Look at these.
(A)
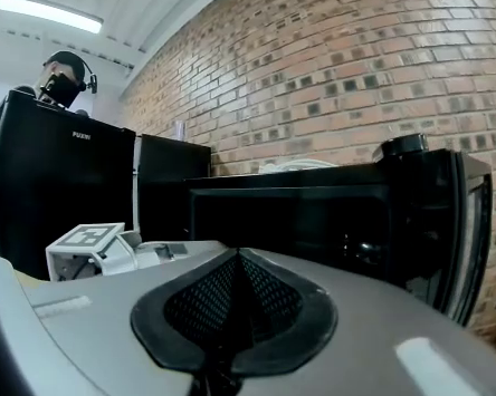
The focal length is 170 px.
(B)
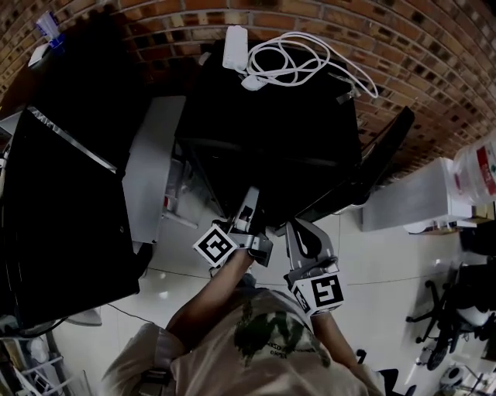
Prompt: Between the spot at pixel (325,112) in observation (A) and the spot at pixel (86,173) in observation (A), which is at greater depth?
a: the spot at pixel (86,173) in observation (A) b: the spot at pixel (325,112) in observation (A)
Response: b

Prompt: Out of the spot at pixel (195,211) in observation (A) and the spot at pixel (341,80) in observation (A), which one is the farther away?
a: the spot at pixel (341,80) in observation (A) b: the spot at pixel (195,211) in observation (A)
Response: a

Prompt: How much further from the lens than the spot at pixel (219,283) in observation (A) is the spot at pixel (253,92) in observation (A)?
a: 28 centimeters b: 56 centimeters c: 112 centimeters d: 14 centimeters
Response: b

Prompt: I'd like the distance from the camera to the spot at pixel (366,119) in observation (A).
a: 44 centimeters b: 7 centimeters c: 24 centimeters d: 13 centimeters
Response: a

